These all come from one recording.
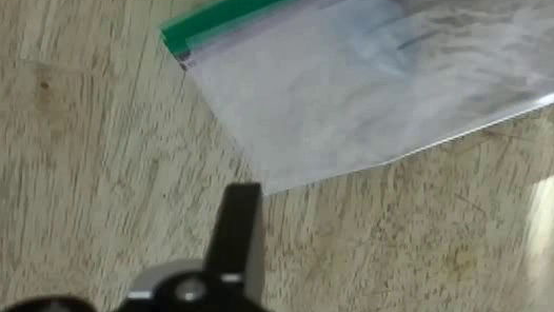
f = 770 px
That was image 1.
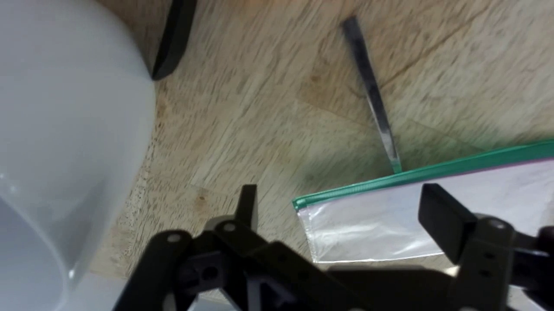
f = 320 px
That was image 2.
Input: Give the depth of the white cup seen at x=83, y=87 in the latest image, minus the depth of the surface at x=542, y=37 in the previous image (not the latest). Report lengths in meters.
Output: -0.190m
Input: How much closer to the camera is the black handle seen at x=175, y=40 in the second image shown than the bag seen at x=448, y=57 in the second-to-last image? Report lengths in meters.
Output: 0.150m
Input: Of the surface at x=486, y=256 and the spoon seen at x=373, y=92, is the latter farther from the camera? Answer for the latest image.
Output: yes
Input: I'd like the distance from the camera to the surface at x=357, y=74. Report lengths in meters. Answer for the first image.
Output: 0.299m
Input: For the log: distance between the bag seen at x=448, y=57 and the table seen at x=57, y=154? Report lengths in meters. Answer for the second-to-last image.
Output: 0.174m
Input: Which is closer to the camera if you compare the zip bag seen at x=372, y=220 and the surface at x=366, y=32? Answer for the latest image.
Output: the surface at x=366, y=32
